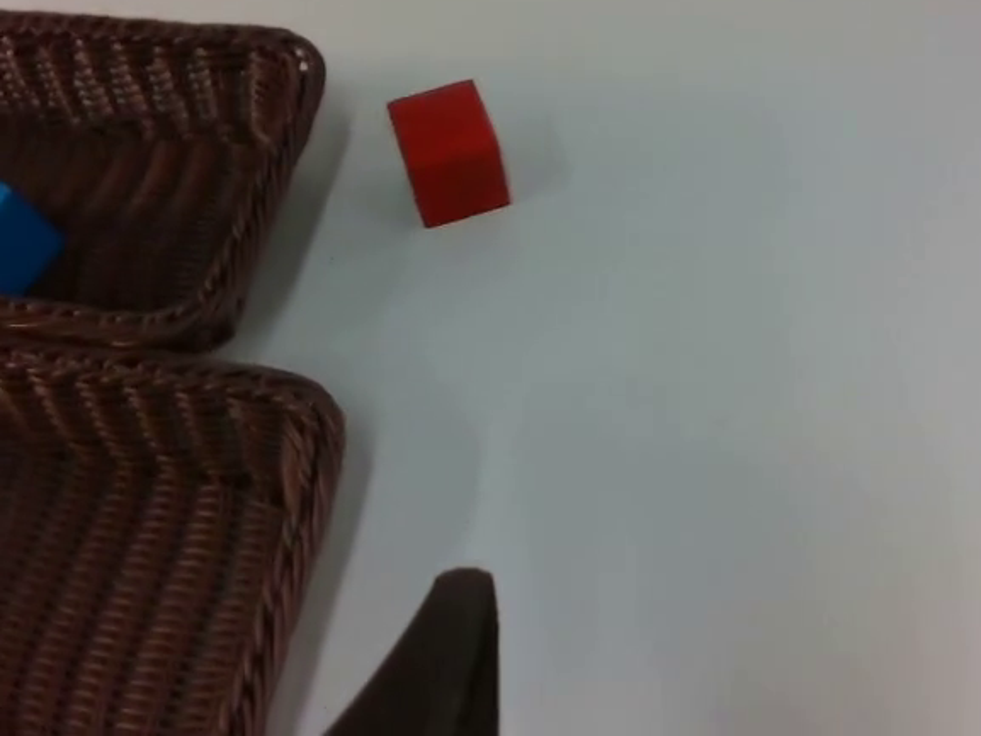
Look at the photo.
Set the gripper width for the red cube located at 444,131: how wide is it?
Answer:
roughly 46 mm
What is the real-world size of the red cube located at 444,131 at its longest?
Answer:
That's around 67 mm.
